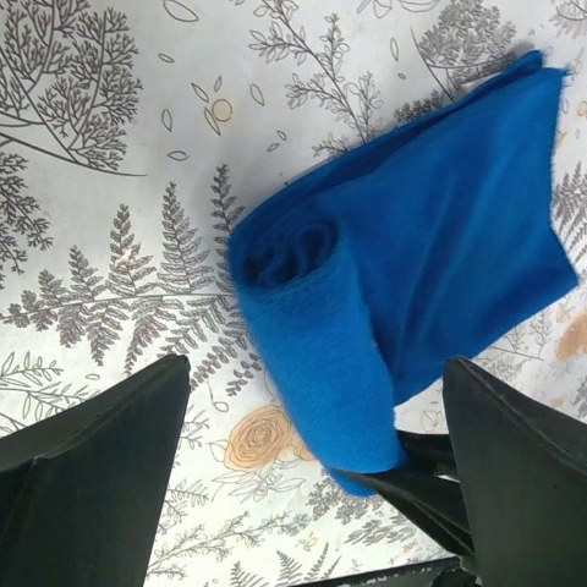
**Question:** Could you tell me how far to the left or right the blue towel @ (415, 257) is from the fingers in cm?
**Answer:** right 4.6 cm

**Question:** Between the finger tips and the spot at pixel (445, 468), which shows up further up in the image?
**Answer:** the finger tips

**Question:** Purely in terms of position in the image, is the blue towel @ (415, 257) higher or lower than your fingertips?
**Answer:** higher

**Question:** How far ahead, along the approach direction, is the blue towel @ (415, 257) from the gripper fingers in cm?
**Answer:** 9.4 cm

